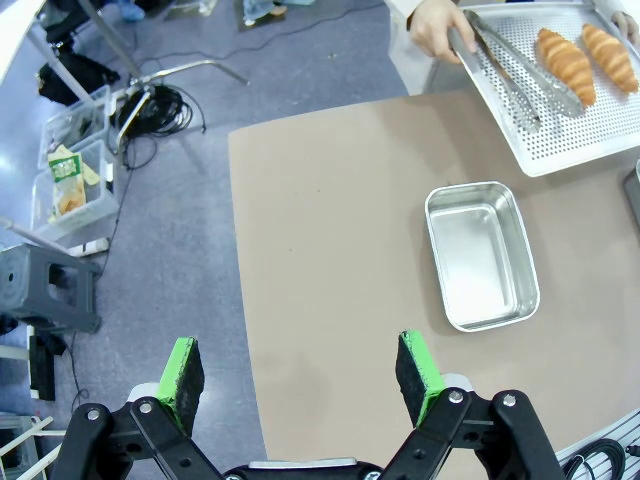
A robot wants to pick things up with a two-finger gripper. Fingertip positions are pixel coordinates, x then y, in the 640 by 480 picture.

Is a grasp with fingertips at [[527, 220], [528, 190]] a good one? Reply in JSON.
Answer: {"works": false, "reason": "misses"}

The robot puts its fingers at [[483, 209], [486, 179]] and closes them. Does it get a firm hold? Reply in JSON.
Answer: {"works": true}

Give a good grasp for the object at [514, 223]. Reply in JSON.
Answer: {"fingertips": [[496, 235], [533, 245]]}

